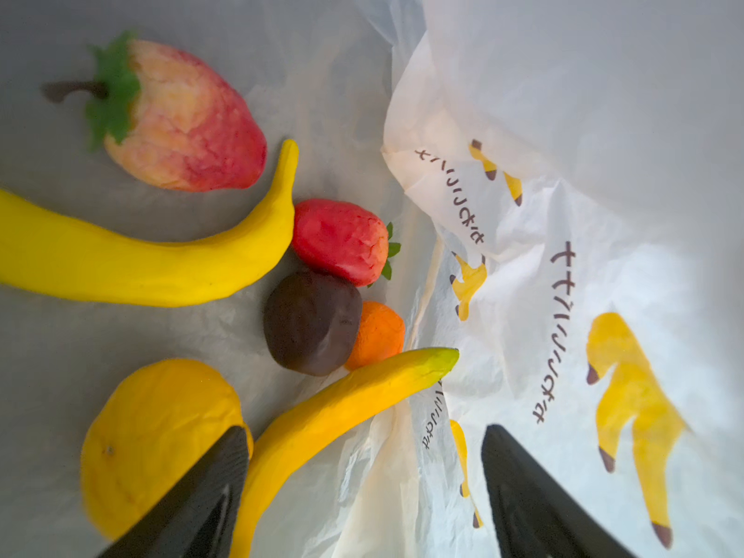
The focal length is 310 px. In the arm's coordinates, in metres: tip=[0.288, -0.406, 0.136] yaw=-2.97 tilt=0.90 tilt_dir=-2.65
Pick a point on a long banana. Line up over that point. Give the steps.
Long banana: at (92, 255)
Spot straight below the gripper: (199, 341)
Error right in the image ≈ -0.042 m
Error up in the image ≈ 0.053 m
Image right, in the arm's axes = (cos(yaw), sin(yaw)) = (cos(-2.97), sin(-2.97)) = (-0.985, -0.171)
Image up, in the arm's axes = (-sin(yaw), cos(yaw)) = (0.171, -0.985)
Move = error right × image right + error up × image up = -0.042 × (-0.985, -0.171) + 0.053 × (0.171, -0.985) = (0.050, -0.045) m
New position = tip + move = (0.288, -0.406) + (0.050, -0.045) = (0.338, -0.451) m
Distance to move = √(0.050² + (-0.045)²) = 0.067 m
Lined up before the move (within 0.02 m)? 0.067 ≥ 0.02, so no
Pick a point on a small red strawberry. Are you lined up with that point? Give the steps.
Small red strawberry: at (338, 242)
Spot straight below the gripper: (199, 341)
Error right in the image ≈ 0.073 m
Error up in the image ≈ 0.046 m
Image right, in the arm's axes = (cos(yaw), sin(yaw)) = (cos(-2.97), sin(-2.97)) = (-0.985, -0.171)
Image up, in the arm's axes = (-sin(yaw), cos(yaw)) = (0.171, -0.985)
Move = error right × image right + error up × image up = 0.073 × (-0.985, -0.171) + 0.046 × (0.171, -0.985) = (-0.064, -0.058) m
New position = tip + move = (0.288, -0.406) + (-0.064, -0.058) = (0.224, -0.464) m
Distance to move = √((-0.064)² + (-0.058)²) = 0.086 m
Lined up (within 0.02 m)? 0.086 ≥ 0.02, so no
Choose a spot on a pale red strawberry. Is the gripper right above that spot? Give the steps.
Pale red strawberry: at (177, 120)
Spot straight below the gripper: (199, 341)
Error right in the image ≈ -0.011 m
Error up in the image ≈ 0.098 m
Image right, in the arm's axes = (cos(yaw), sin(yaw)) = (cos(-2.97), sin(-2.97)) = (-0.985, -0.171)
Image up, in the arm's axes = (-sin(yaw), cos(yaw)) = (0.171, -0.985)
Move = error right × image right + error up × image up = -0.011 × (-0.985, -0.171) + 0.098 × (0.171, -0.985) = (0.028, -0.095) m
New position = tip + move = (0.288, -0.406) + (0.028, -0.095) = (0.316, -0.501) m
Distance to move = √(0.028² + (-0.095)²) = 0.099 m
Lined up (within 0.02 m)? 0.099 ≥ 0.02, so no
